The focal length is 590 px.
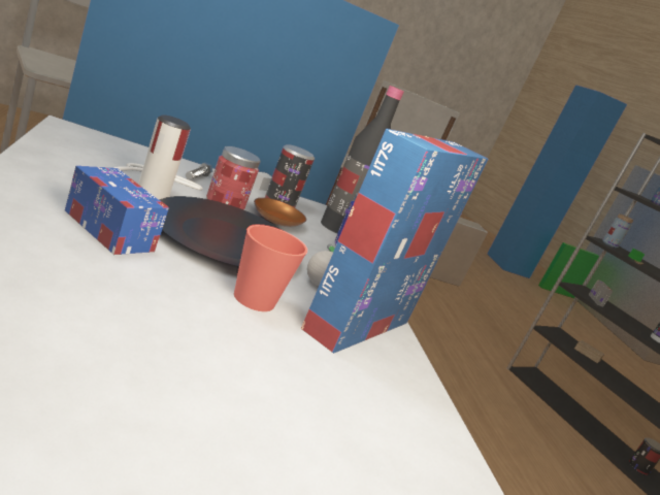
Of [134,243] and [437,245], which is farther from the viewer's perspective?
[437,245]

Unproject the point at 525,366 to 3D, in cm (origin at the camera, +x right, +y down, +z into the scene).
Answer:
(84.6, 51.5, 254.5)

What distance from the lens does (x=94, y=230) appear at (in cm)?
76.8

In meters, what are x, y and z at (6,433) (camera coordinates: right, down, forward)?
(-0.241, 0.139, 0.438)

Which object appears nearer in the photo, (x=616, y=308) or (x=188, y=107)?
(x=188, y=107)

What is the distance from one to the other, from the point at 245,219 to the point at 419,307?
183.1cm

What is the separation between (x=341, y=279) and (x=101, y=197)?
1.072ft

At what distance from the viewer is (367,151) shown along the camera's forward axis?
3.685 ft

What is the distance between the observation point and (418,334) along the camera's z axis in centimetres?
245.3

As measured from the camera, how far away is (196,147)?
1450 mm

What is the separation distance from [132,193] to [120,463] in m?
0.408

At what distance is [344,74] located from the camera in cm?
144.0

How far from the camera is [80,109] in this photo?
1.368 m

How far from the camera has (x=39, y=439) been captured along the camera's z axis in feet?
1.460

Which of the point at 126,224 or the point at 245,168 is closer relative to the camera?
the point at 126,224

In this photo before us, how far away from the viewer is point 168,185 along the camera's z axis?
3.149ft

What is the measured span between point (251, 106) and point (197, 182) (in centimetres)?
37.1

